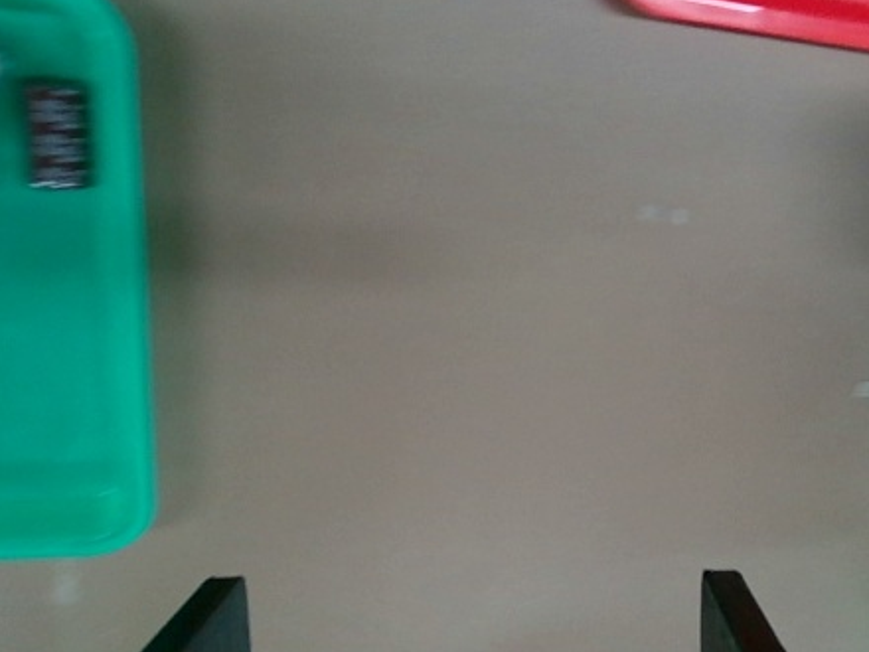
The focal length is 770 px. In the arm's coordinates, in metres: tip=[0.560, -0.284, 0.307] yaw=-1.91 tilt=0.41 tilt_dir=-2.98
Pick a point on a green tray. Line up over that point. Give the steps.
Green tray: at (18, 283)
Where the gripper would land: (395, 176)
Offset right in the picture ≈ -0.209 m
Offset up in the picture ≈ -0.041 m
Picture right, in the arm's axes = (cos(yaw), sin(yaw)) = (cos(-1.91), sin(-1.91)) = (-0.333, -0.943)
Picture up, in the arm's axes = (-sin(yaw), cos(yaw)) = (0.943, -0.333)
Move = offset right · picture right + offset up · picture up = -0.209 · (-0.333, -0.943) + (-0.041) · (0.943, -0.333) = (0.031, 0.211) m
New position = tip + move = (0.560, -0.284) + (0.031, 0.211) = (0.591, -0.073) m
Length of the move = √(0.031² + 0.211²) = 0.213 m
Lined up to begin with (within 0.02 m)? 0.213 ≥ 0.02, so no
